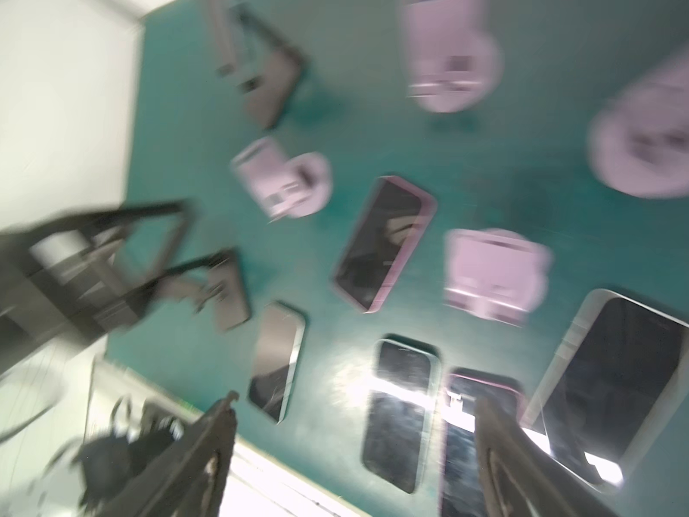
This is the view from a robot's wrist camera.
Q1. the camera and the spot at (463, 288) more than 10 cm apart? (yes/no)
A1. Yes

Q2. the camera and the spot at (263, 401) more than 20 cm apart? (yes/no)
A2. Yes

Q3. the camera and the spot at (576, 390) more than 11 cm apart? (yes/no)
A3. Yes

Q4. the camera and the spot at (546, 460) more than 13 cm apart? (yes/no)
A4. No

Q5. the camera and the spot at (535, 306) more than 10 cm apart? (yes/no)
A5. Yes

